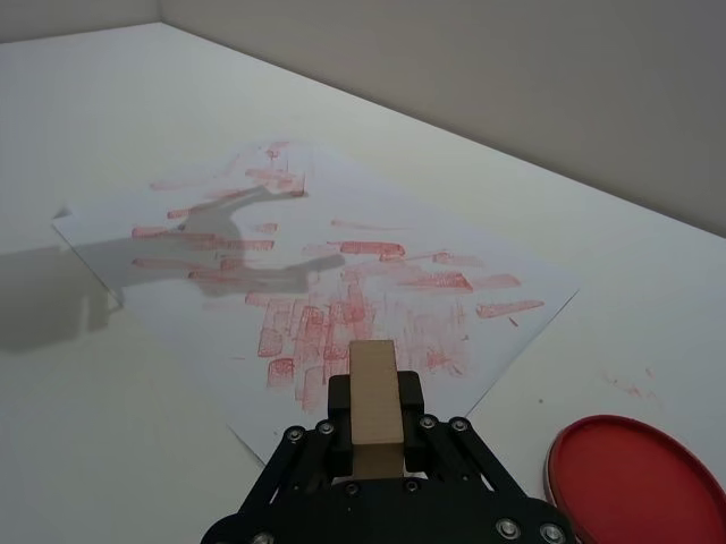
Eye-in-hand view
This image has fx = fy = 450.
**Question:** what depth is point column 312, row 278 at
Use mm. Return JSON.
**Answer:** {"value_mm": 263}

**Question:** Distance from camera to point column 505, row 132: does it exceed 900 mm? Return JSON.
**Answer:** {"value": false}

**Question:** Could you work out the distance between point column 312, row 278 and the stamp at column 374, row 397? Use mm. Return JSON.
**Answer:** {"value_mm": 124}

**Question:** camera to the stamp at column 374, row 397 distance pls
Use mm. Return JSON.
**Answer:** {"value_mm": 151}

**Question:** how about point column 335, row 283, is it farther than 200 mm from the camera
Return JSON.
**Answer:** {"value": true}

